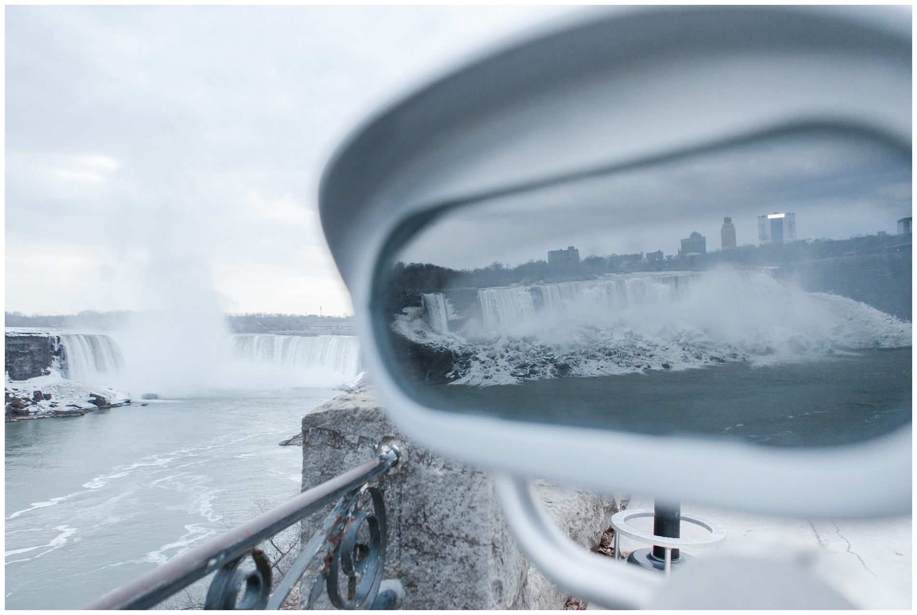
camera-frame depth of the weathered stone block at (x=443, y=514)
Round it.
128 cm from the camera.
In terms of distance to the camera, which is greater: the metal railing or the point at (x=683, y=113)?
The metal railing, I'd say.
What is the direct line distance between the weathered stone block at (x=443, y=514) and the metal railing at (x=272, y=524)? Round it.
I get 46 cm.
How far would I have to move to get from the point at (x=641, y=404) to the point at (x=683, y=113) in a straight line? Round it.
Roughly 25 cm.
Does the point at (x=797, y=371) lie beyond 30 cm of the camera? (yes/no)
yes
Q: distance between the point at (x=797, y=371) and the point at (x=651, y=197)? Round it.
Looks like 19 cm.
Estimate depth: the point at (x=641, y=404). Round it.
It's roughly 53 cm from the lens.
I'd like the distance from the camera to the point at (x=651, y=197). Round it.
I'd estimate 51 cm.
